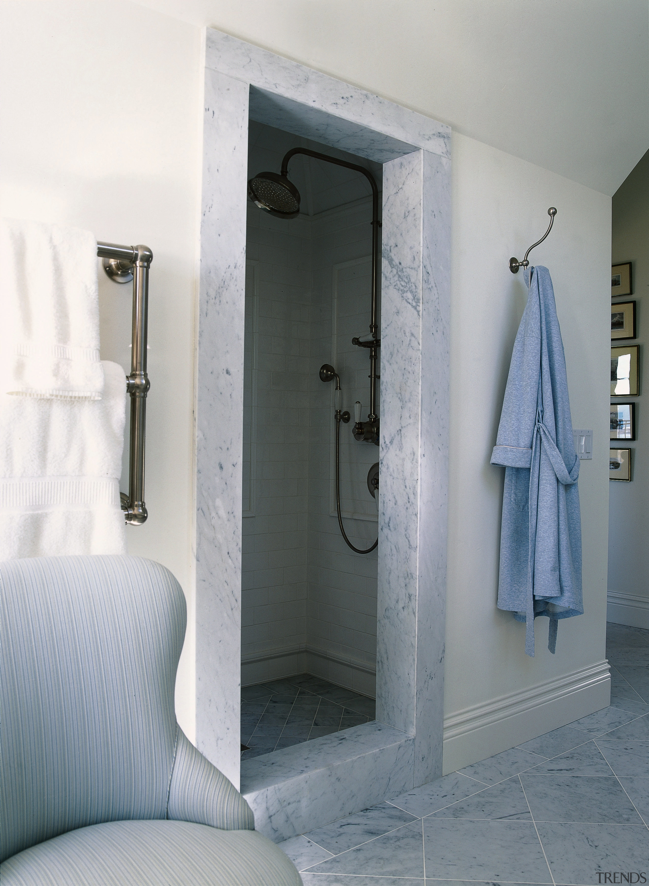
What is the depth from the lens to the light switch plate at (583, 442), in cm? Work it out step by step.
Opposite edges: (582, 429), (582, 459)
Physical size parallel to the image plane ≈ 12.4 cm
Size in pixels = 459 - 429 = 30 px
Focal length ≈ 700 px
Depth = focal length * physical size / size in pixels = 700 * 12.4 / 30 = 289.3 cm
